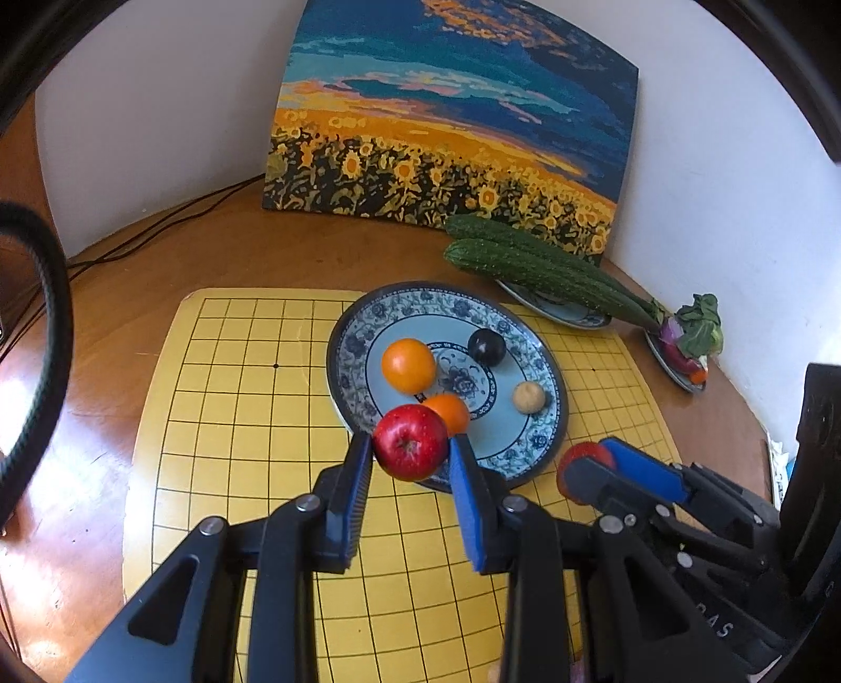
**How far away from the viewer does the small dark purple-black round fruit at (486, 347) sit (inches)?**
Somewhere near 8.9 inches.

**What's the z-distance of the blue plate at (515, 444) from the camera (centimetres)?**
It's about 20.0 centimetres away.

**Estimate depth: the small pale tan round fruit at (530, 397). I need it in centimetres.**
About 20.8 centimetres from the camera.

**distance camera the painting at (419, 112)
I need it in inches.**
Its depth is about 11.6 inches.

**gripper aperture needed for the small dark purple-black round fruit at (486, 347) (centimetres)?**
2.9 centimetres

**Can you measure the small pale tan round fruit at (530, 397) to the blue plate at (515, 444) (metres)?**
roughly 0.034 metres

